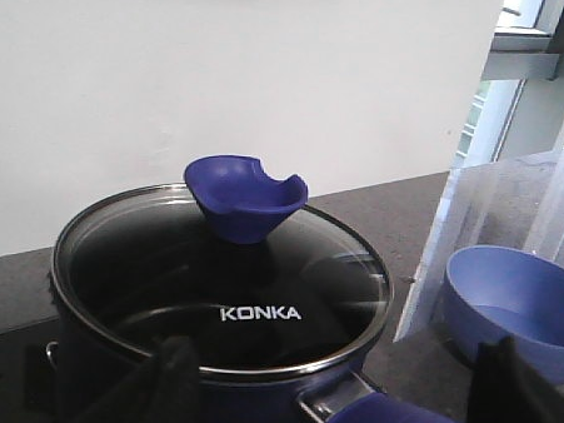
Tell me the sideways offset of the pot at (x=282, y=314) relative to the end effector. (in meters) Tell me briefly. For the pot at (x=282, y=314): 0.023m left.
how far do the fingers have to go forward to get to the pot at (x=282, y=314)
(in meters) Tell me briefly. Approximately 0.141m.
